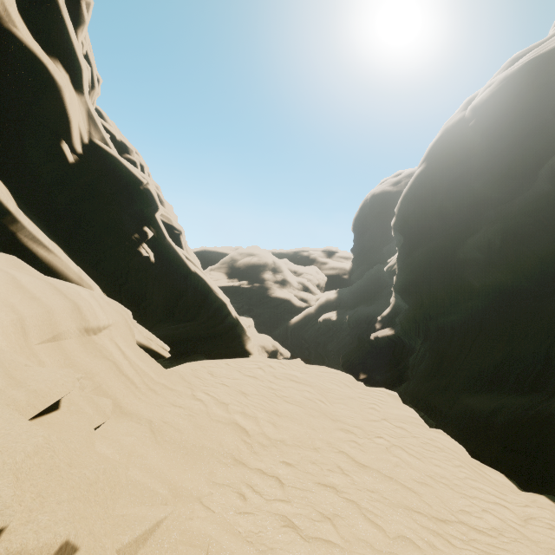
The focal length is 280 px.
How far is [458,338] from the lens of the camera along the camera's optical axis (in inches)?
942

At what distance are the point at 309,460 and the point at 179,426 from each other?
8.55 feet

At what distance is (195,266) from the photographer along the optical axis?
17312 millimetres

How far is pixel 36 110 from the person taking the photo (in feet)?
28.8

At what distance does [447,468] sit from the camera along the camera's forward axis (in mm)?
6562

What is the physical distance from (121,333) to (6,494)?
20.3ft

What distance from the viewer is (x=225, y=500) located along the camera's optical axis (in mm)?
4086

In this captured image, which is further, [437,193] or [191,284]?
[437,193]

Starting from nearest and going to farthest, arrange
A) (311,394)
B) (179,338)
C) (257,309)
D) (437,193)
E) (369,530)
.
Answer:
(369,530) → (311,394) → (179,338) → (437,193) → (257,309)

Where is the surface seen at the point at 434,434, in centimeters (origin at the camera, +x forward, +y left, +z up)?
(834, -470, -473)

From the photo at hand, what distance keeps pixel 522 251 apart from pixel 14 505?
2620 cm

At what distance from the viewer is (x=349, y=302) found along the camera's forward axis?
62531mm

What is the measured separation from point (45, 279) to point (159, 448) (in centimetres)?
460

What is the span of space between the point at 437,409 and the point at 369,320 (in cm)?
2649

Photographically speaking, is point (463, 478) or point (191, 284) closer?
point (463, 478)

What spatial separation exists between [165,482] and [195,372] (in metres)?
3.81

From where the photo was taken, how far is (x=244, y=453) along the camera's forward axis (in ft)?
17.1

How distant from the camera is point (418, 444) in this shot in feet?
24.2

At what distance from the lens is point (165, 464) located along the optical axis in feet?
14.2

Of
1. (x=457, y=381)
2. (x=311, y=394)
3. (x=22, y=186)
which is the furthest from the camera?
(x=457, y=381)

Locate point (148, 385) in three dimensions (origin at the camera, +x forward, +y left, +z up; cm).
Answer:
(610, 283, -237)

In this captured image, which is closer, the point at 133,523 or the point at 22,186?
the point at 133,523

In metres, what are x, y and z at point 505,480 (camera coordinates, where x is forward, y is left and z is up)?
(8.01, -6.57, -5.87)
